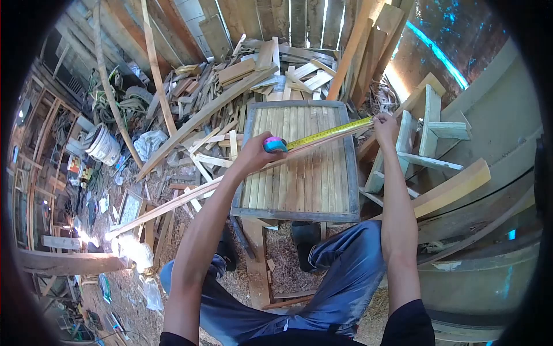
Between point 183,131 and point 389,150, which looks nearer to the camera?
point 389,150

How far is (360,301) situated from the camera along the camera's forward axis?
306mm

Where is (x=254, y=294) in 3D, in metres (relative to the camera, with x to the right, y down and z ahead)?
(-0.114, 0.543, 0.692)

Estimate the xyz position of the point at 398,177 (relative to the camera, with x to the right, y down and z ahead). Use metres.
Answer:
(0.252, -0.001, 0.314)

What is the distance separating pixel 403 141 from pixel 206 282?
2.574 ft

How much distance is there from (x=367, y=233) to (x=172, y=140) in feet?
3.599

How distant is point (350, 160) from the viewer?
18.57 inches

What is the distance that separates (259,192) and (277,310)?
0.436 metres

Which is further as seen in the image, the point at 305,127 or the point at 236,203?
the point at 305,127

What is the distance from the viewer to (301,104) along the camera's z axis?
56.9cm

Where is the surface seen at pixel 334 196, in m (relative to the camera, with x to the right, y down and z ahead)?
(0.145, 0.047, 0.451)

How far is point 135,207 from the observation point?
0.670 m

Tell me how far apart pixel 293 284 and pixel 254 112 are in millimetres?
724

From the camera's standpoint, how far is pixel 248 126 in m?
0.558

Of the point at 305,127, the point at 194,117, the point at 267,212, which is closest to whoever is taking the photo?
the point at 267,212

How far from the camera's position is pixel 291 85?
2.805 feet

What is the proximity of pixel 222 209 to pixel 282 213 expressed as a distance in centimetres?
17.1

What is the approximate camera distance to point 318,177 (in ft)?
1.561

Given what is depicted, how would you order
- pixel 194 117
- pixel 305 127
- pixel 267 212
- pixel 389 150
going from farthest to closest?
pixel 194 117, pixel 305 127, pixel 267 212, pixel 389 150

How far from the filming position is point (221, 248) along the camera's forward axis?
2.311 feet

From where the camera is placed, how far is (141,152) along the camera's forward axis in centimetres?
108.4

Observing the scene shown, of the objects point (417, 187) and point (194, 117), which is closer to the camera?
point (417, 187)

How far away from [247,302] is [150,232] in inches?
23.97
